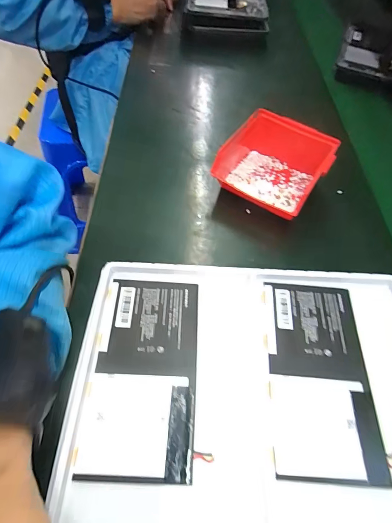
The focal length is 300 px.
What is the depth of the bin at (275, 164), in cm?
41.6
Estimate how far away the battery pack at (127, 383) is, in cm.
27.8
